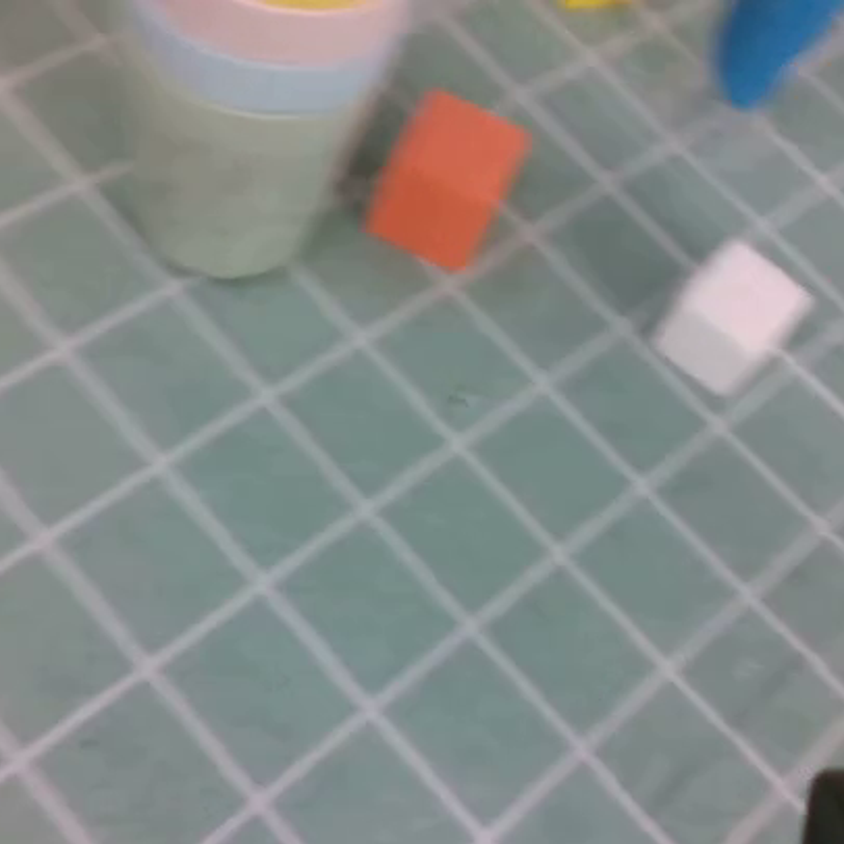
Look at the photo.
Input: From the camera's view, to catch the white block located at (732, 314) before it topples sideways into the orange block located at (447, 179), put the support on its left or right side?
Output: left
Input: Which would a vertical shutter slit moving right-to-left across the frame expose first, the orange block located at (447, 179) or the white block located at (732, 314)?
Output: the white block
